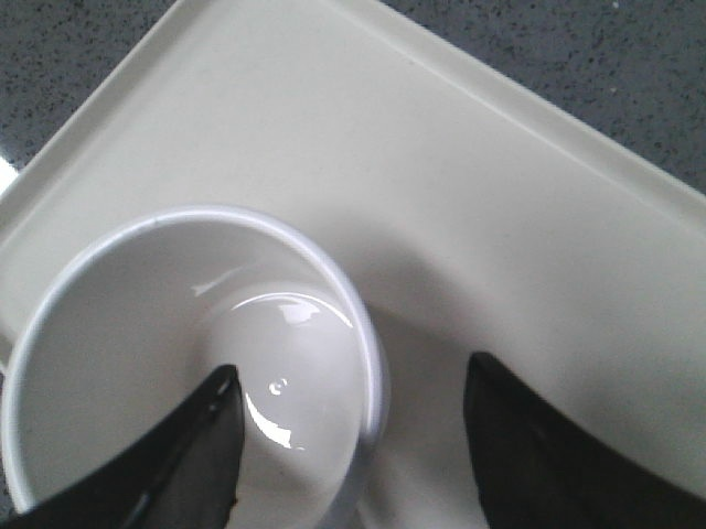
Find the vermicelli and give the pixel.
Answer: No vermicelli visible
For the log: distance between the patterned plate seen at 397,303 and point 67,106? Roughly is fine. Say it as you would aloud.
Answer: Patterned plate not found
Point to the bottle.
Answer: Bottle not found
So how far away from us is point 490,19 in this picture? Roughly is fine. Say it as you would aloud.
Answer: Two hundred thirty-eight millimetres
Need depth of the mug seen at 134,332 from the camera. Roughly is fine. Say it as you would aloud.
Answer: One hundred sixty-nine millimetres
